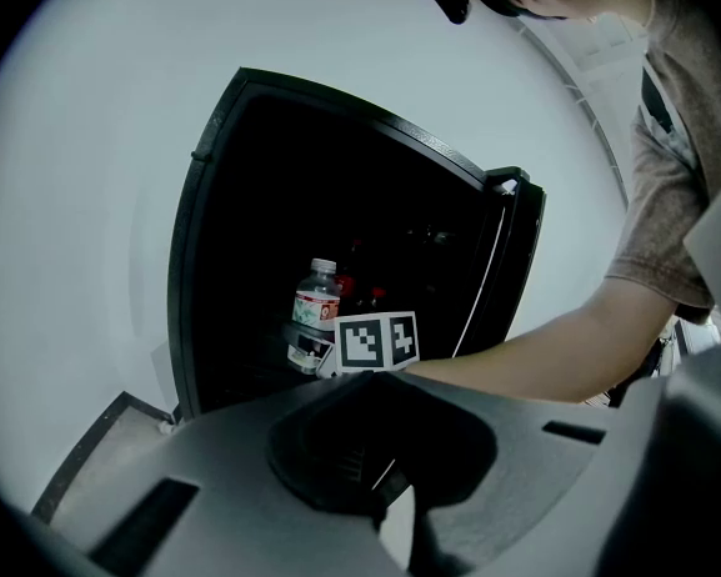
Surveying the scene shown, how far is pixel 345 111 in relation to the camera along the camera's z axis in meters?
0.145

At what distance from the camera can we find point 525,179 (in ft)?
0.549

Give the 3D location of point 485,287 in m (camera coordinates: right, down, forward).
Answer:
(0.161, 0.000, 0.214)

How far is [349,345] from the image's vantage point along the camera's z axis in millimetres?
207

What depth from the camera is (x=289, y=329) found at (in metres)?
0.286

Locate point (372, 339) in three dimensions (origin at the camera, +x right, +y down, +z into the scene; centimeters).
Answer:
(1.3, 5.4, 19.5)

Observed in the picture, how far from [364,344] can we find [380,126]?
0.230m

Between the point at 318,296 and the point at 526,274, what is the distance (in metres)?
0.292

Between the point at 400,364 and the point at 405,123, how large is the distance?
26.2cm

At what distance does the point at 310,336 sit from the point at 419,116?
63.6 cm

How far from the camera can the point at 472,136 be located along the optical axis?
1.425 feet

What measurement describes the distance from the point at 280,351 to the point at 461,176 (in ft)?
1.752

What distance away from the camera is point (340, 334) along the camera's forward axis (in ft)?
0.701

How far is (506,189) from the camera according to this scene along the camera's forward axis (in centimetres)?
20.2

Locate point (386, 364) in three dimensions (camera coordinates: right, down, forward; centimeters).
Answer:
(2.6, 7.8, 18.5)

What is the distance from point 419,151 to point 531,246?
0.578ft

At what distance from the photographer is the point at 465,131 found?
0.430m

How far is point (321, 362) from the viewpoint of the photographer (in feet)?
0.806
